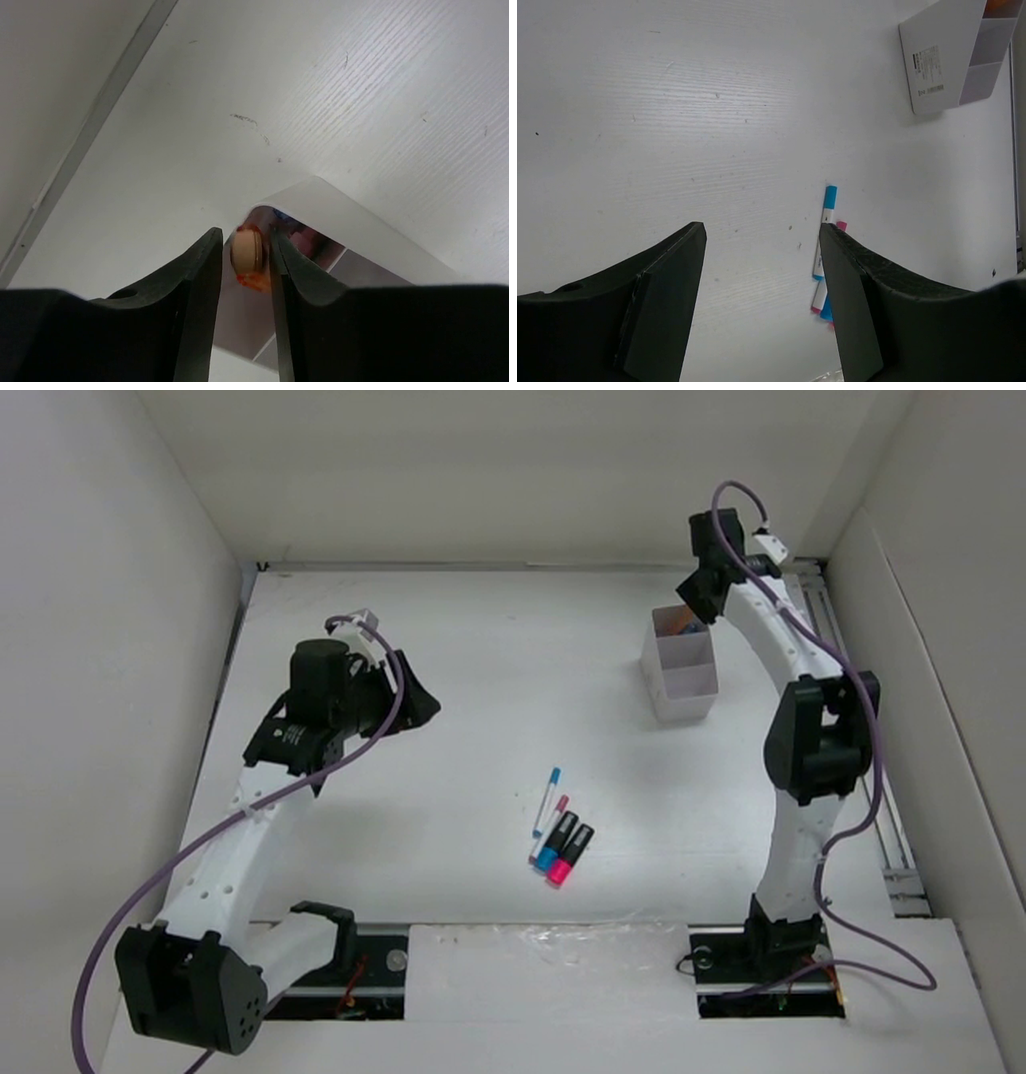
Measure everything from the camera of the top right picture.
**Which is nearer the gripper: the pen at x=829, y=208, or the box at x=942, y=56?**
the pen

